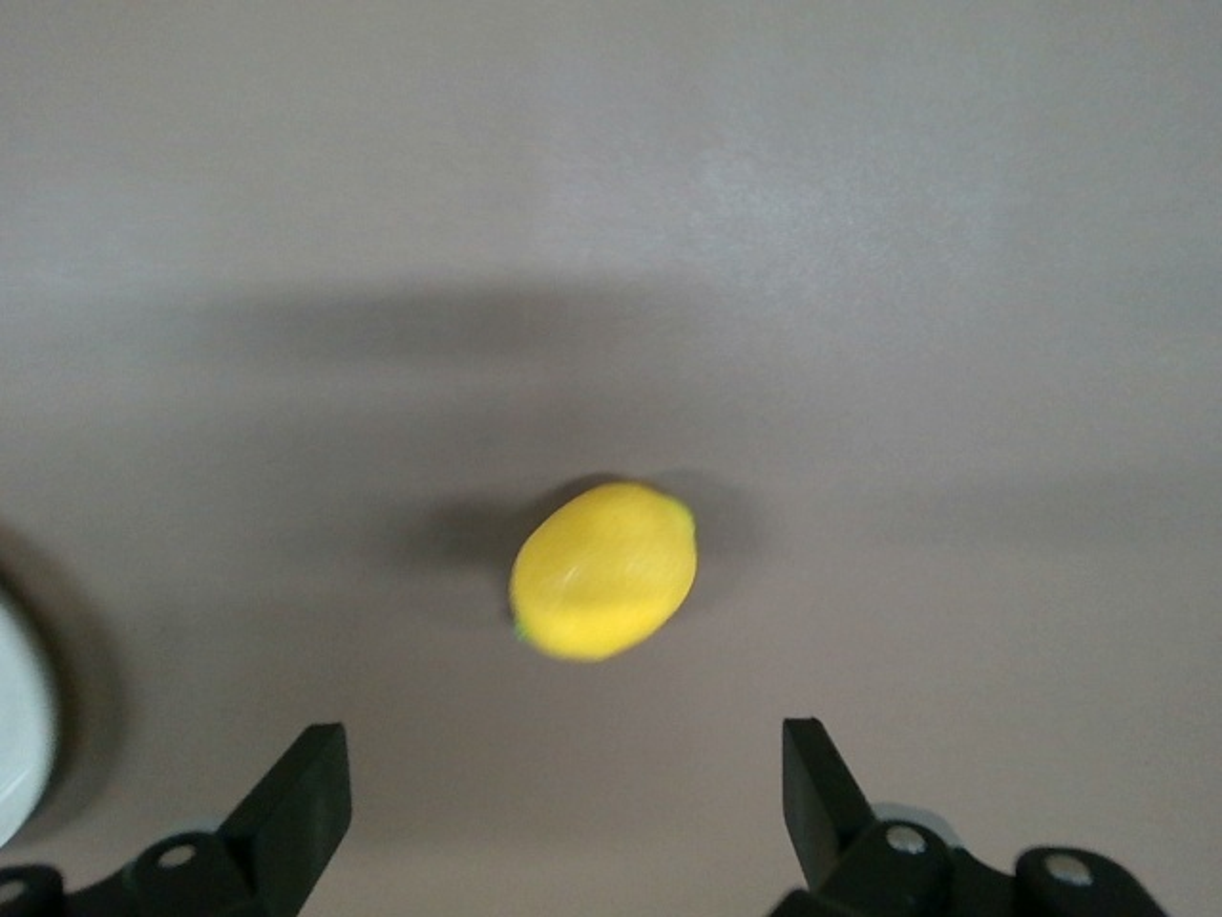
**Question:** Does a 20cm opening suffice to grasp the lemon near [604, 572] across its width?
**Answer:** Yes

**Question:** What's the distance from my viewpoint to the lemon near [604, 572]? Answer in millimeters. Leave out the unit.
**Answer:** 288

